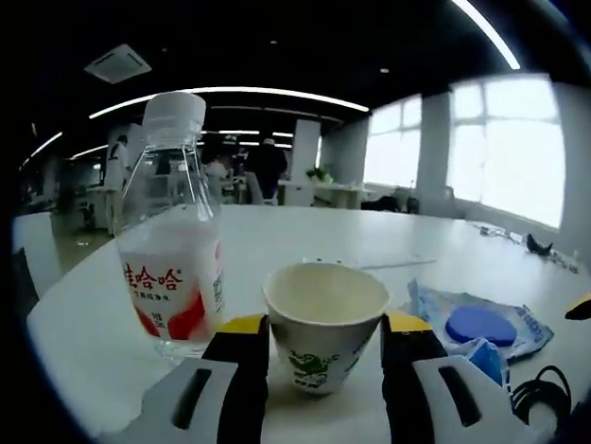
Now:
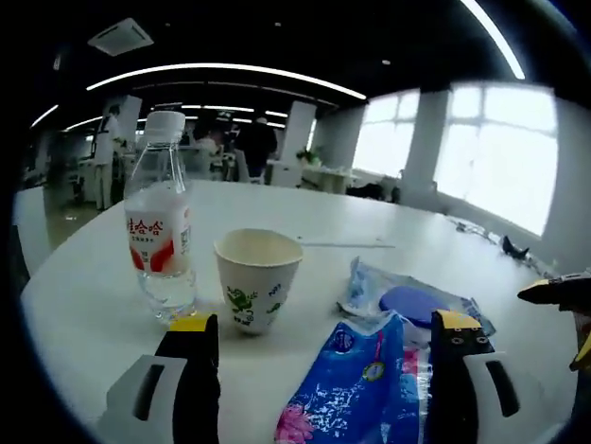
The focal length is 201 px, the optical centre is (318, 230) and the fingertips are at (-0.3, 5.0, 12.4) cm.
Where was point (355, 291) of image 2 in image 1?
[423, 318]
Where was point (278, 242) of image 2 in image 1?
[342, 278]
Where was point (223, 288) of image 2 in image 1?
[280, 347]
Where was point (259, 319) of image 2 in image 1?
[332, 379]
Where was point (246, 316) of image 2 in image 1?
[315, 380]
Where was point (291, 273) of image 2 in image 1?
[377, 321]
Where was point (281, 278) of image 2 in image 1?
[367, 332]
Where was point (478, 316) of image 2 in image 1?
[535, 323]
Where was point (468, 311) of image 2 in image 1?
[525, 320]
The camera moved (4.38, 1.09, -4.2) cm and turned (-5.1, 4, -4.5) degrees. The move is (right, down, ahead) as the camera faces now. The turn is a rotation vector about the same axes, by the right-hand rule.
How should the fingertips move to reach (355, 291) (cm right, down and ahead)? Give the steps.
Same point in image 1: (423, 318)
Lens distortion: too large to triangulate
Depth ≈ 23.4 cm
Right of the camera ≈ 4.5 cm
Down from the camera ≈ 7.3 cm
Offset = (right, down, depth) - fingertips = (4.5, 7.3, 23.4) - (-0.3, 5.0, 12.4) = (4.8, 2.3, 11.0) cm
Would the fingertips close on that exact spot? no
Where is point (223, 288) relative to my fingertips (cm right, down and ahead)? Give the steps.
Same point in image 1: (280, 347)
Lens distortion: too large to triangulate
Depth ≈ 14.5 cm
Right of the camera ≈ -7.7 cm
Down from the camera ≈ 4.6 cm
Offset = (right, down, depth) - fingertips = (-7.7, 4.6, 14.5) - (-0.3, 5.0, 12.4) = (-7.4, -0.4, 2.1) cm
Would the fingertips close on that exact spot? no
